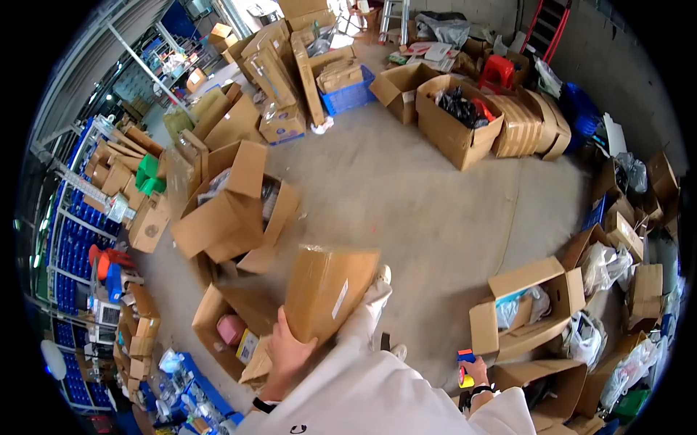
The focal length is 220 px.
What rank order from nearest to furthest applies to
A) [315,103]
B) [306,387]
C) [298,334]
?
[306,387] → [298,334] → [315,103]

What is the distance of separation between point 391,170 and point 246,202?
1.056m

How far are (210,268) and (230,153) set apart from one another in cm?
88.0

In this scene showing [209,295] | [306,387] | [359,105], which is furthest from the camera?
[359,105]

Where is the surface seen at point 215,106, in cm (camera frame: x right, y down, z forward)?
(-137.5, -116.8, 165.0)

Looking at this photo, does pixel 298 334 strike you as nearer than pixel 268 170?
Yes

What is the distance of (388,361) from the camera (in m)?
0.531

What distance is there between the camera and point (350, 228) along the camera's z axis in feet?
5.039

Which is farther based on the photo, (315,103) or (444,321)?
(315,103)

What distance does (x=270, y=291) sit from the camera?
4.162ft

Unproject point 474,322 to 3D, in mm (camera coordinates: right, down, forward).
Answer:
(615, 504, 948)

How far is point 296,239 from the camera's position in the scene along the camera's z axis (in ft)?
5.158

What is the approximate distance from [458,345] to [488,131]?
4.365 feet

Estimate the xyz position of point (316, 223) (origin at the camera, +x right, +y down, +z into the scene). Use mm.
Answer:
(-277, -6, 1611)

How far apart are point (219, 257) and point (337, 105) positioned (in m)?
1.571

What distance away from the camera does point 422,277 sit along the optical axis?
4.219 feet

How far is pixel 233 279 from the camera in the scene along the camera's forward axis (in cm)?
132.2

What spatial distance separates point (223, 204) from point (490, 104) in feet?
5.386

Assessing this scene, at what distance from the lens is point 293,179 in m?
1.831

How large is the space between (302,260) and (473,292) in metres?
1.174

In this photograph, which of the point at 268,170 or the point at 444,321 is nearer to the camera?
the point at 444,321

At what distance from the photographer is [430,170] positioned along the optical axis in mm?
1538

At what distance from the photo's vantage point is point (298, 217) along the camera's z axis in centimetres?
166.2
